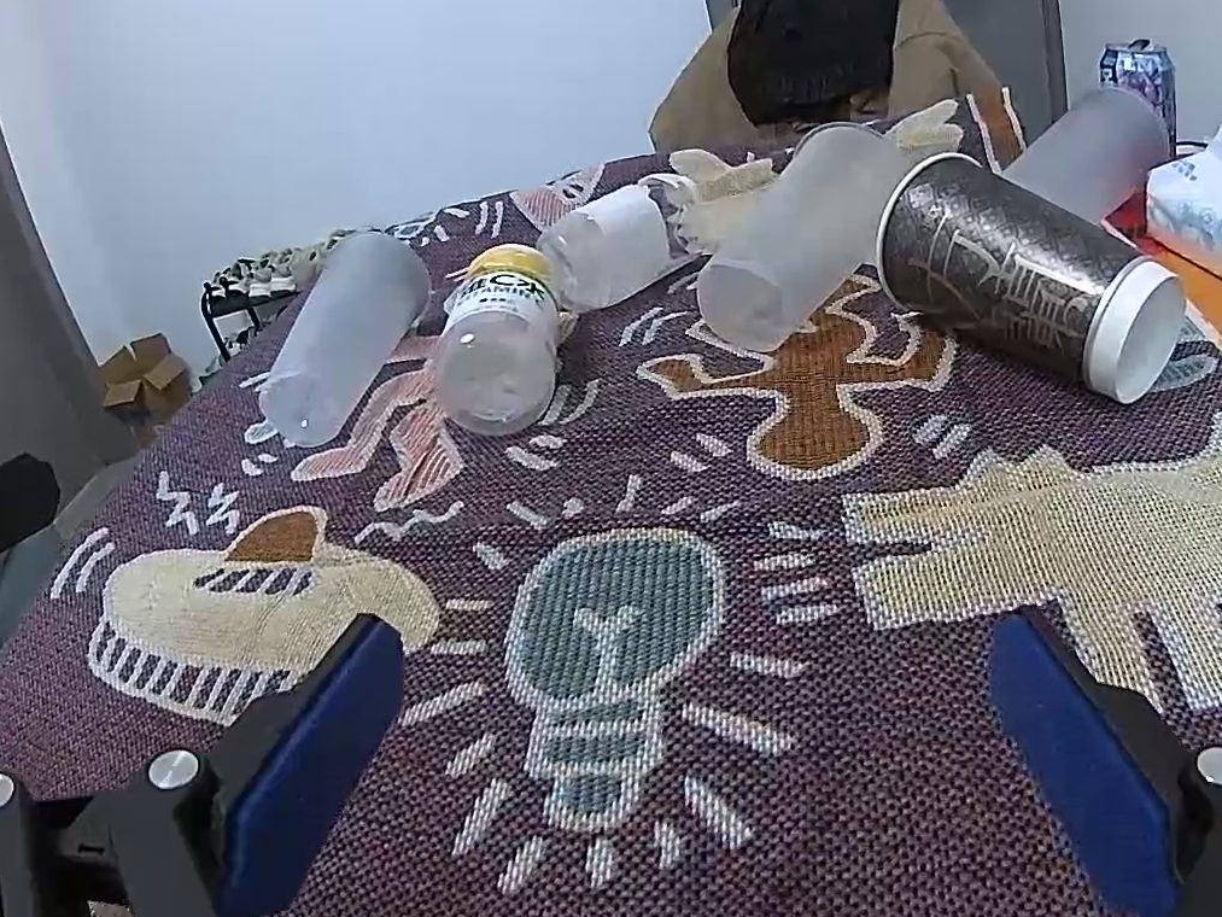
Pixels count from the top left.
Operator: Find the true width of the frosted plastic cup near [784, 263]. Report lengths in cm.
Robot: Approx. 6.4 cm.
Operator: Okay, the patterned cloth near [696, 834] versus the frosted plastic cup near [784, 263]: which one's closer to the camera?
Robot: The patterned cloth.
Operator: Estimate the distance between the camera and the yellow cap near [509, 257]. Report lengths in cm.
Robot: Approx. 43.3 cm.
